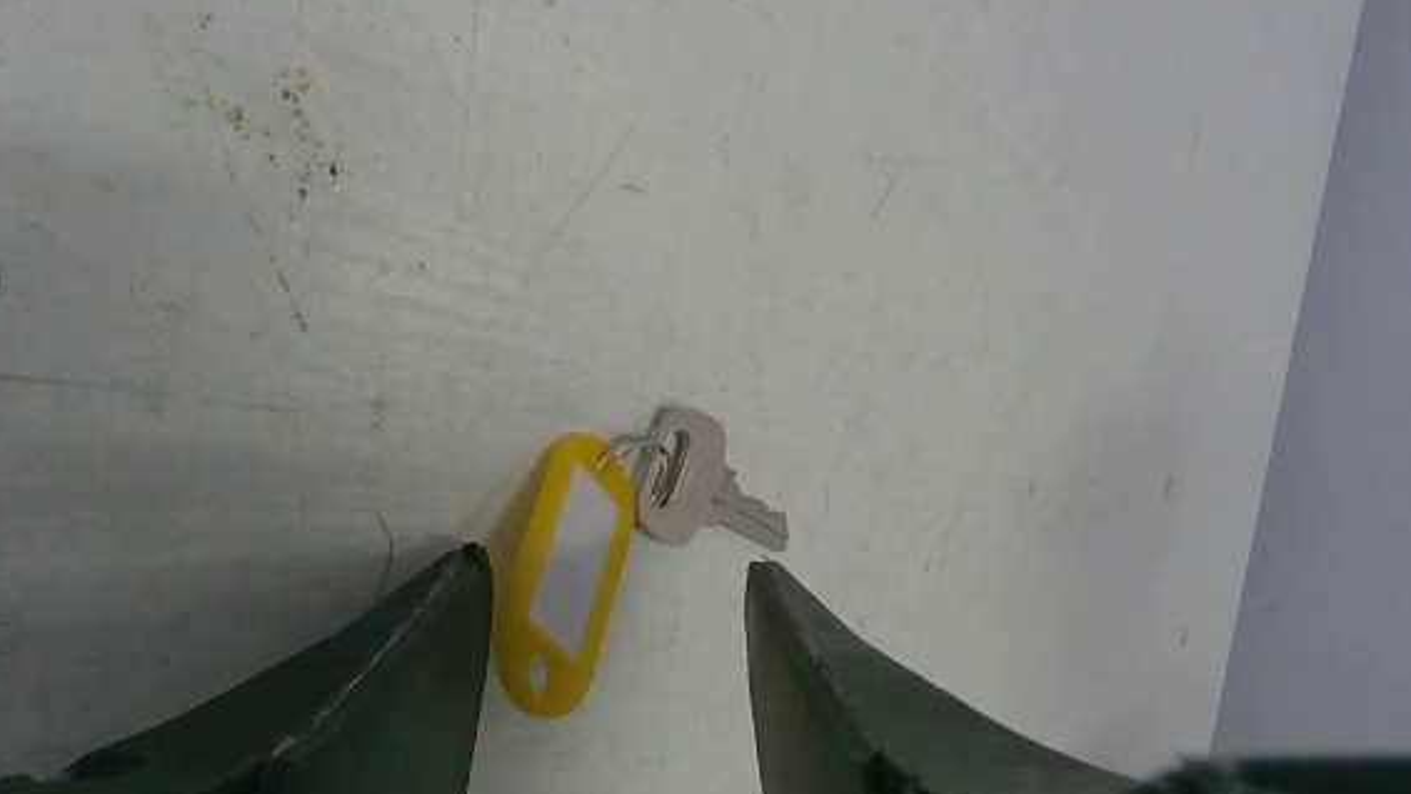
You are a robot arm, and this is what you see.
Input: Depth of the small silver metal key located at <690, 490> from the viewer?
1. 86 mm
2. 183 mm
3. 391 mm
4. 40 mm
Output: 2
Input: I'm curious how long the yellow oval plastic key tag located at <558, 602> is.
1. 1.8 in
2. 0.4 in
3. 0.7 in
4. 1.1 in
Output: 1
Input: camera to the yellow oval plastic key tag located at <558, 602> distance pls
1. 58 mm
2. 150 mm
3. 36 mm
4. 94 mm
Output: 2
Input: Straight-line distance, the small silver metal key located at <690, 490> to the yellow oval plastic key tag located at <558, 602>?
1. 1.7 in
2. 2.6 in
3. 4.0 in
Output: 1
